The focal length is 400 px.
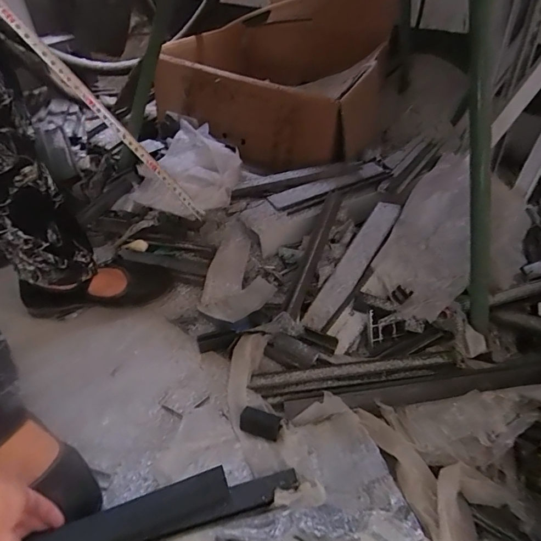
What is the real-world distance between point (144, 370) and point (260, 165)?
0.563 m

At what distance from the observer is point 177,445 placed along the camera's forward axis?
550 mm

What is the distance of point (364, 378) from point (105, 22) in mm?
1811

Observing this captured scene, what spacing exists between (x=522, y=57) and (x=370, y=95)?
36.7cm

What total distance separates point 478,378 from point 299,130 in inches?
24.06

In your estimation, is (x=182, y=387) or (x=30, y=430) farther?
(x=182, y=387)

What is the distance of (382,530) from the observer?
0.454 m

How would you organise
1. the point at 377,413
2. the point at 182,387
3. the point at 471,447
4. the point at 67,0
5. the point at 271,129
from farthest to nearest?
the point at 67,0 > the point at 271,129 > the point at 182,387 > the point at 377,413 > the point at 471,447

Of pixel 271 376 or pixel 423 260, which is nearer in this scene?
pixel 271 376

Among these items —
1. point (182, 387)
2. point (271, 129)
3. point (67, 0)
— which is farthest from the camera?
point (67, 0)

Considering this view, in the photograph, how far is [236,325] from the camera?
693 millimetres

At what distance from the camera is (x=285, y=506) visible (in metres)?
0.463

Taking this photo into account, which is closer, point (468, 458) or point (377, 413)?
point (468, 458)

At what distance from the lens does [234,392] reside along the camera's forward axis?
1.959 feet

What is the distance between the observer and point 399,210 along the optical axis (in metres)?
0.756

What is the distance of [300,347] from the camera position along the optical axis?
63.8cm

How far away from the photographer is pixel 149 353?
664 millimetres

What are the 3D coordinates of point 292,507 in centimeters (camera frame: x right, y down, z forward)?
(2.5, 26.9, 46.1)

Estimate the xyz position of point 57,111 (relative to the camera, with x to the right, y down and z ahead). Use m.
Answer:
(-0.647, -0.483, 1.231)

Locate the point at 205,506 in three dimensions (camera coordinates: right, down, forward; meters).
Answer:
(-0.072, 0.262, 0.450)

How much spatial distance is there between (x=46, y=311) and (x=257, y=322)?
372 mm

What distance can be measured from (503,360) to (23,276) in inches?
30.69

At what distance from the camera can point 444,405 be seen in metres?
0.535
